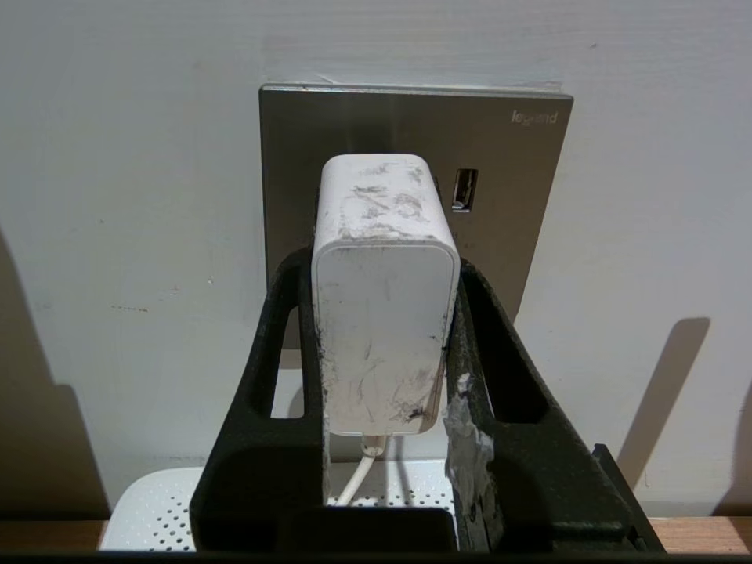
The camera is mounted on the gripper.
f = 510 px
(1) Which horizontal direction does the brushed grey metal wall socket take toward the scuffed white cube-shaped adapter in this image, right or left?
Solution: Left
(2) Express, in the camera's frame, the shift needed to bring the flat white router at (160, 509) to the location of the brushed grey metal wall socket at (522, 196): left/right, up/down, forward/back.
Solution: 12 cm right; 11 cm up; 4 cm back
(3) Up or down in the image: which way must the brushed grey metal wall socket move to reach the scuffed white cube-shaped adapter?
Solution: Down
(4) Considering only width, is the scuffed white cube-shaped adapter narrow enough to pass between fingers opened to 1 cm? True or false?
Solution: False
(5) If the flat white router is the reference, is the scuffed white cube-shaped adapter farther from the camera or closer?
Solution: Closer
